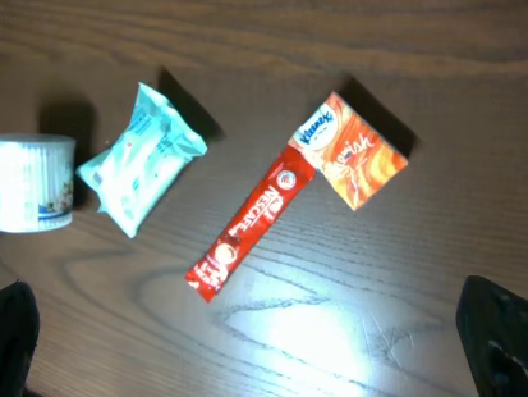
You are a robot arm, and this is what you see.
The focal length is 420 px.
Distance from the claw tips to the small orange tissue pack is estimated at 21.8 centimeters.
